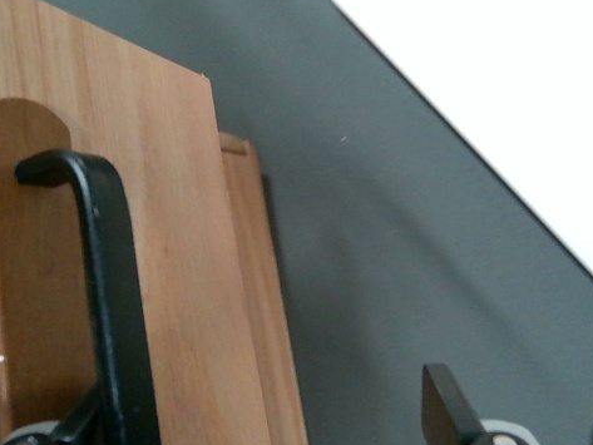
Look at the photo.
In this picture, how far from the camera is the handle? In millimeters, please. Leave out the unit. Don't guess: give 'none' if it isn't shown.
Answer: 123
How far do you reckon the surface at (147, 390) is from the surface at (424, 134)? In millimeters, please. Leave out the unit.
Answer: 298
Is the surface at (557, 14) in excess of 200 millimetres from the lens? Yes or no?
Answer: Yes.
